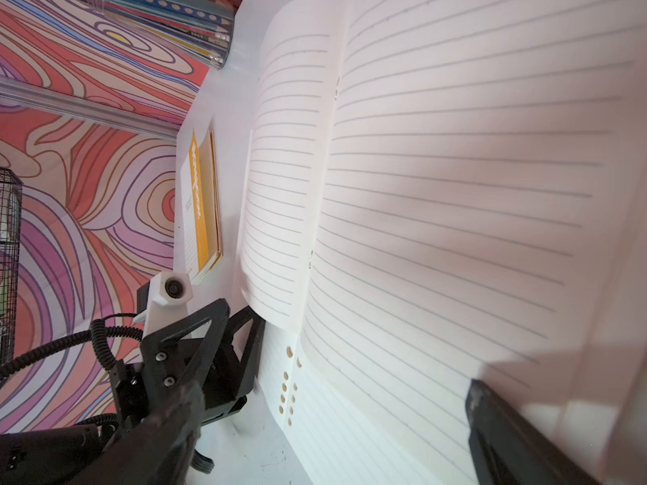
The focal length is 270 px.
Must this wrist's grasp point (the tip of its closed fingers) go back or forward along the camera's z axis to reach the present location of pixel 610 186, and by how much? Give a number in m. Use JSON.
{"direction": "back", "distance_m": 0.022}

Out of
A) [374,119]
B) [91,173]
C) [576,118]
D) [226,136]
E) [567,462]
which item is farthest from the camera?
[91,173]

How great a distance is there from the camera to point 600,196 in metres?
0.074

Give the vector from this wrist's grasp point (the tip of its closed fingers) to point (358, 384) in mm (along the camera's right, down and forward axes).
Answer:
(14, 22, 52)

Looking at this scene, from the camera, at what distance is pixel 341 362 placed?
6.19 inches

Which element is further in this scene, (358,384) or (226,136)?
(226,136)

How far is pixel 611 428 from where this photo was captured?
0.074m

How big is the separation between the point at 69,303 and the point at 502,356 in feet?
2.798

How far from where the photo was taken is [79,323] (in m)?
0.657

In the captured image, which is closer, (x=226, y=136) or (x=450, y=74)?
(x=450, y=74)

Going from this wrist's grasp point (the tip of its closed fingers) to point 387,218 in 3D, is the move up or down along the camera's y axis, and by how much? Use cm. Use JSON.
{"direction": "up", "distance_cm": 6.2}

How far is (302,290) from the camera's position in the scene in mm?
198

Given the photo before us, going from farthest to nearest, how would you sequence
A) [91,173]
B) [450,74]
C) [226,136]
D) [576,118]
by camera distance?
1. [91,173]
2. [226,136]
3. [450,74]
4. [576,118]

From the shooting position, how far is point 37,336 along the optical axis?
617mm

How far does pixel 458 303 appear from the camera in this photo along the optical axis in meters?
0.108

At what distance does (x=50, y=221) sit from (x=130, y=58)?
0.387 metres

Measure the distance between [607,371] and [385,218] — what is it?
0.091 m

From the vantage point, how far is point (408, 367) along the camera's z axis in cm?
12.6

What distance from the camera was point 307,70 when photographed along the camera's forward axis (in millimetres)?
192

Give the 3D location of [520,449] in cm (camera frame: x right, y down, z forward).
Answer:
(4.9, 4.8, 6.5)

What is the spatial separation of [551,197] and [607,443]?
0.226ft

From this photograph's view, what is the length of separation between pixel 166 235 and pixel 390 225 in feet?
2.567

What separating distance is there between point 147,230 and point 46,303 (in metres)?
0.241

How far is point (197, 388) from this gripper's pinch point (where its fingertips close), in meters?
0.049

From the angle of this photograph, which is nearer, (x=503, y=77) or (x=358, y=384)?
(x=503, y=77)

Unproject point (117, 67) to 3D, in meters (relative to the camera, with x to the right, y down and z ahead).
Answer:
(-0.413, -0.330, 0.570)

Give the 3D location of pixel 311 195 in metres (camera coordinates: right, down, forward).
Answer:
(-0.007, -0.030, 0.185)
